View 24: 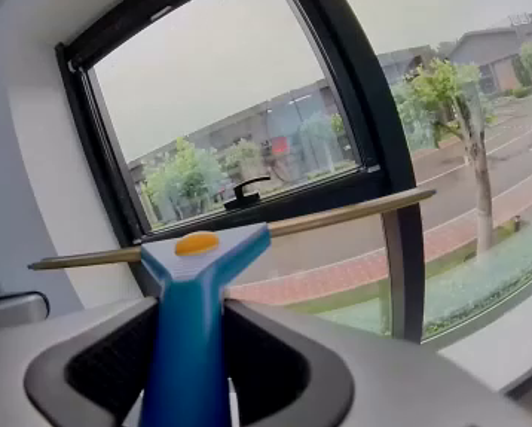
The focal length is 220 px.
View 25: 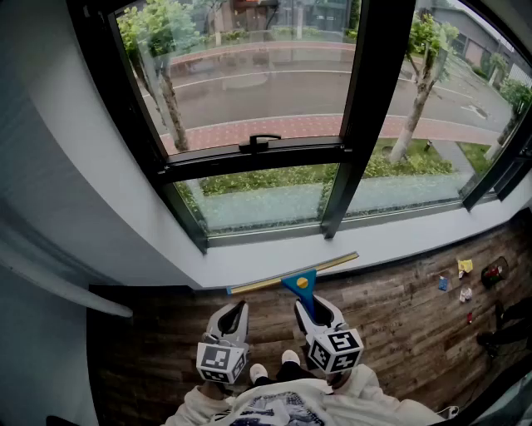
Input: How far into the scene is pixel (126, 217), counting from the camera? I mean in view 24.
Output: Around 70.3 centimetres.
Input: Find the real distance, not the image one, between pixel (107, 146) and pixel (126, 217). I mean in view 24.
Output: Estimated: 27.8 centimetres.
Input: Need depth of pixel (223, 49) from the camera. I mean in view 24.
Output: Roughly 63.1 centimetres.
